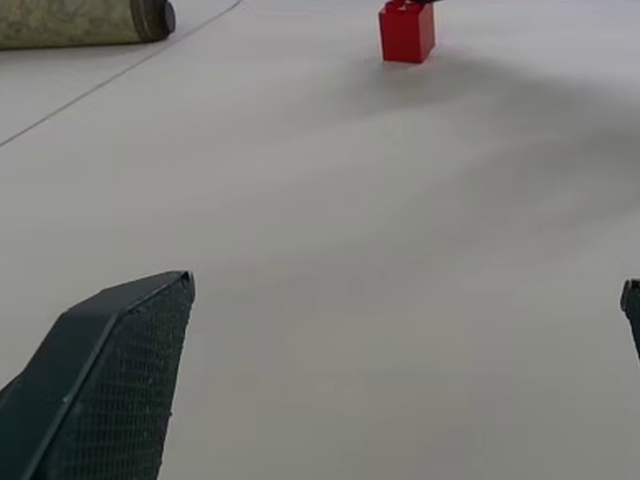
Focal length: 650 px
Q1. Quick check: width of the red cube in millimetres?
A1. Best guess: 43 millimetres.

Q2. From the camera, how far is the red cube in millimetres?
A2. 493 millimetres from the camera.

